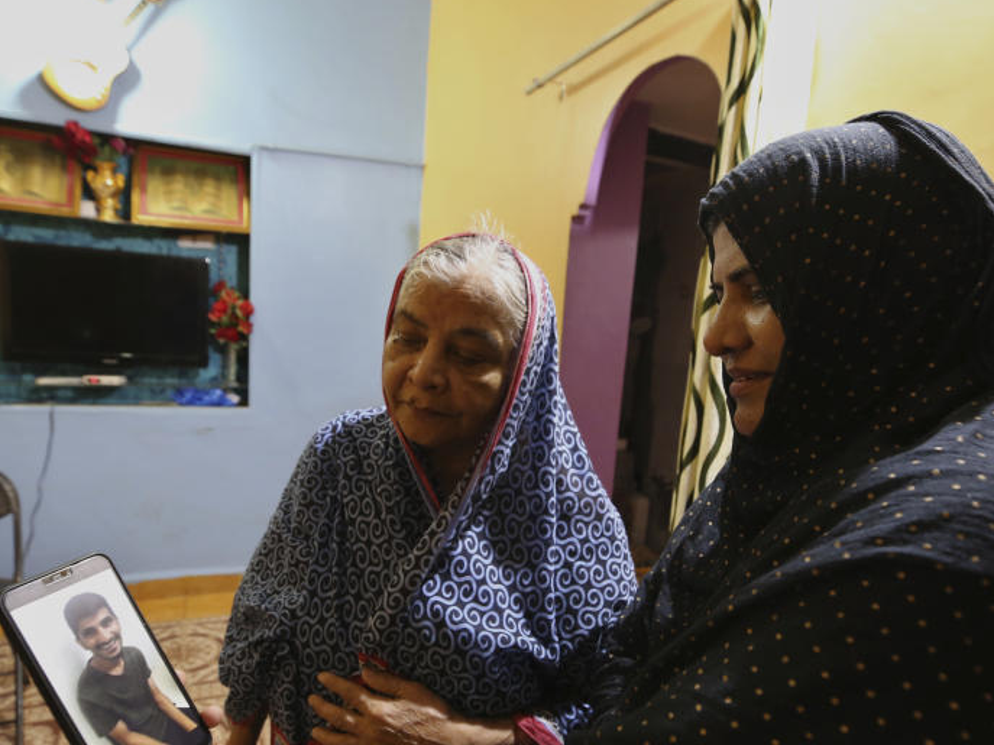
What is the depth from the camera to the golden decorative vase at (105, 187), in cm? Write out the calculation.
Opposite edges: (106, 160), (101, 221)
Physical size across the view ≈ 30.2 cm
Size in pixels = √((106 - 101)² + (221 - 160)²) = 61 px
Focal length ≈ 650 px
Distance = focal length × physical size / size in pixels = 650 × 30.2 / 61 = 321.8 cm
